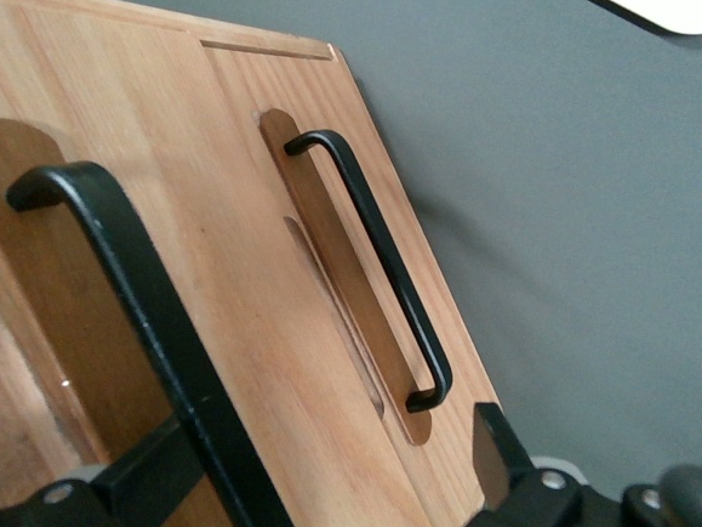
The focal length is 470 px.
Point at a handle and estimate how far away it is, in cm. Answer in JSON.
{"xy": [93, 196], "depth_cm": 10.7}
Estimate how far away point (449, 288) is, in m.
0.38
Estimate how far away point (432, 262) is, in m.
0.37
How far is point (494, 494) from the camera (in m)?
0.11
